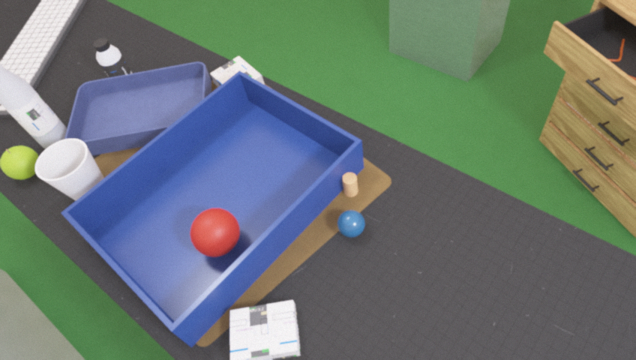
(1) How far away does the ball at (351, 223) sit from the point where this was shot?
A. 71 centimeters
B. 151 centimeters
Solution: A
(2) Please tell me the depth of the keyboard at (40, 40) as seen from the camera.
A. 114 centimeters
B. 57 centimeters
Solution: A
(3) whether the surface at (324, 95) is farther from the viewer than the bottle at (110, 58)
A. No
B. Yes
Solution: B
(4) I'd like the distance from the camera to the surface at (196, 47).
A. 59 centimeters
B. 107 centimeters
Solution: B
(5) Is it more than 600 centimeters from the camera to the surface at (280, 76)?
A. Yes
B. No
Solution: B
